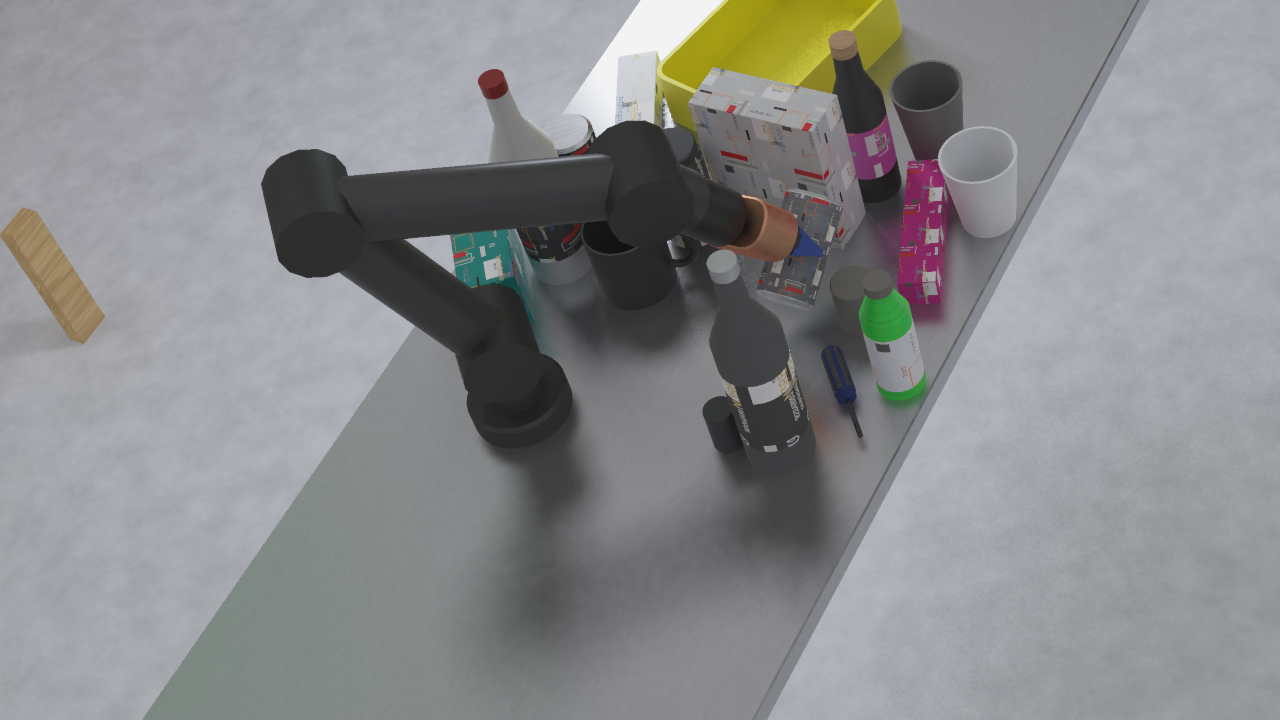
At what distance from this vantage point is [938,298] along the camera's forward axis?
2484 mm

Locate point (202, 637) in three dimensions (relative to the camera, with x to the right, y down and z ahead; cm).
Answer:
(-47.5, 30.1, 244.4)

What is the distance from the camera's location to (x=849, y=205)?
255.9cm

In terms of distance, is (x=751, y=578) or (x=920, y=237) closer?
(x=751, y=578)

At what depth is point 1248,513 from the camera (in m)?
3.253

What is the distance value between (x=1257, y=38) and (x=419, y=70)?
155.3 cm

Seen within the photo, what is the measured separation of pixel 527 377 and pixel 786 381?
302 millimetres

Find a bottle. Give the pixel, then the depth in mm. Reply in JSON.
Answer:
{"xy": [864, 121], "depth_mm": 2511}

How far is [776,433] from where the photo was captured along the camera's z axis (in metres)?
2.343

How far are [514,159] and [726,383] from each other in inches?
15.40

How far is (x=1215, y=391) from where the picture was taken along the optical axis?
3.403 m

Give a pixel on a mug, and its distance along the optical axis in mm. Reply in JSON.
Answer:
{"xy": [632, 267], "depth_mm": 2540}

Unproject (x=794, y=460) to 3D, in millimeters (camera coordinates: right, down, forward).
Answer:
(163, 106, 2383)

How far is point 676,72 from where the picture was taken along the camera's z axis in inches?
108.85

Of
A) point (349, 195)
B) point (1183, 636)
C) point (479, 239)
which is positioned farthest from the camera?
point (1183, 636)

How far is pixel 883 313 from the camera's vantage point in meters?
2.322

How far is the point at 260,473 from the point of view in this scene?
12.357ft

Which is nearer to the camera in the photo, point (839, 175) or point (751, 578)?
point (751, 578)

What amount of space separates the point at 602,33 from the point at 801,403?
2042 mm
